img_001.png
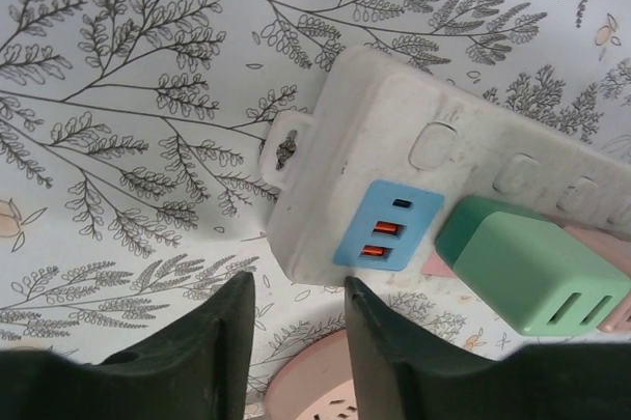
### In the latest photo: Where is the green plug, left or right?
right

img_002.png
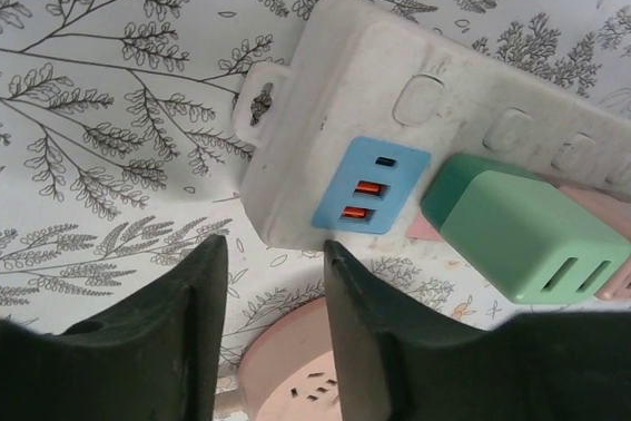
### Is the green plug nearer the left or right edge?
right

